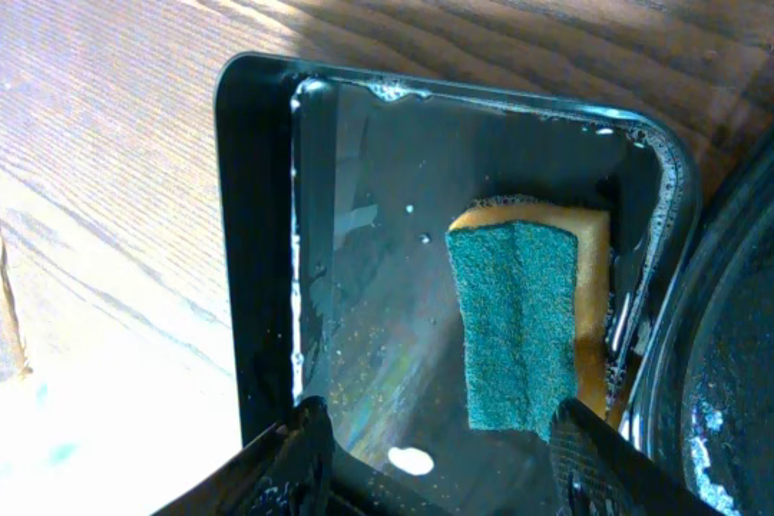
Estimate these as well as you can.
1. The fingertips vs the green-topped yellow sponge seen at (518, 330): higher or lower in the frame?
Lower.
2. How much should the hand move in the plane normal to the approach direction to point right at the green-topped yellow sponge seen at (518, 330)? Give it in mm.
Right by 29 millimeters, then down by 25 millimeters.
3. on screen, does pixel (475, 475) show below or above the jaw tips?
Below.
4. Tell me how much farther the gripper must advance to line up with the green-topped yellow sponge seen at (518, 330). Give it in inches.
2.7 inches.
